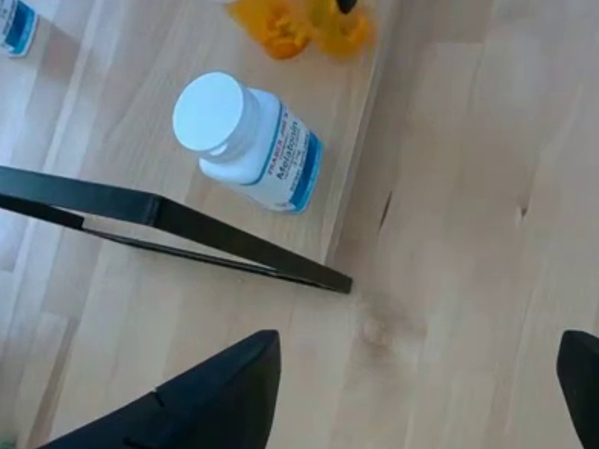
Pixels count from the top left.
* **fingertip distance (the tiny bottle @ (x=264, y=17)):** 262 mm
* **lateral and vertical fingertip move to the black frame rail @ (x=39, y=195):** left 132 mm and up 21 mm
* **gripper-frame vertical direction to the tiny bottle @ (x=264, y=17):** up
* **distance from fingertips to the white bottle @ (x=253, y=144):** 169 mm
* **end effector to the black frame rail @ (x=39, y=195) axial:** 82 mm
